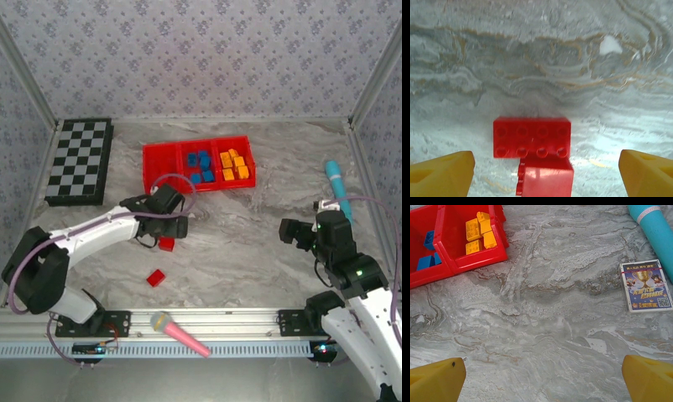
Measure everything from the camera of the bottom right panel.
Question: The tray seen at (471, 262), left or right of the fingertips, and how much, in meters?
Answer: 0.145 m left.

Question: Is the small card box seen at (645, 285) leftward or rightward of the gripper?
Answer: Right, as far as I can tell.

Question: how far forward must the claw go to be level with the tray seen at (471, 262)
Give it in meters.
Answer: Estimated 0.264 m.

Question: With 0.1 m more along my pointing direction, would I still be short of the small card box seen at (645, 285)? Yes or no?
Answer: yes

